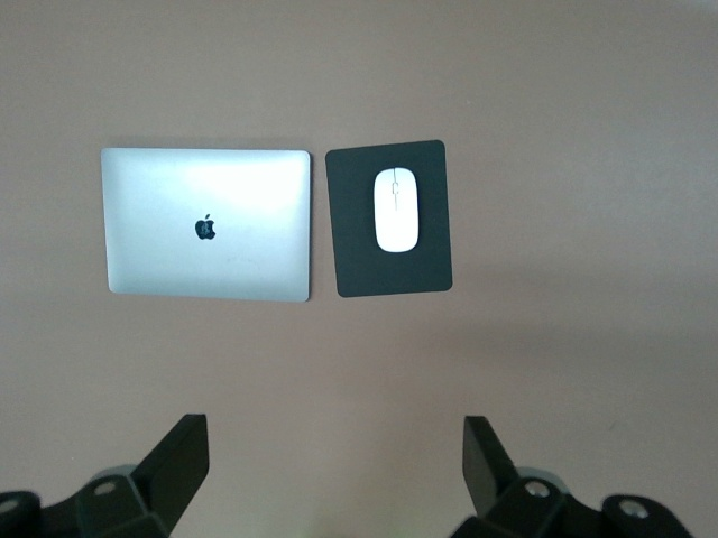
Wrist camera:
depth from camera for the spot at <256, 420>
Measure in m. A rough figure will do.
About 0.66m.
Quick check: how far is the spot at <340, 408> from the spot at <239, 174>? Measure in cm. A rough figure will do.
About 37cm.
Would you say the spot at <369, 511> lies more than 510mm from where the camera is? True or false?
True.
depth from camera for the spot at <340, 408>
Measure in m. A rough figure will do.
About 0.65m.
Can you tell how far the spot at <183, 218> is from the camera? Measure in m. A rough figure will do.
About 0.62m.
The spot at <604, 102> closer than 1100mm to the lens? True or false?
True.
